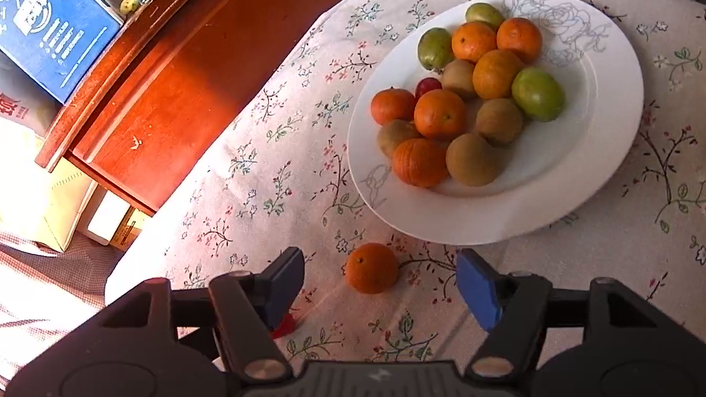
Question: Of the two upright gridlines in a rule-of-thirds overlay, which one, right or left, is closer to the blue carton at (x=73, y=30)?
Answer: left

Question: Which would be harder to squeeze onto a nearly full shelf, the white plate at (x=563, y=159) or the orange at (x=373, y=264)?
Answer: the white plate

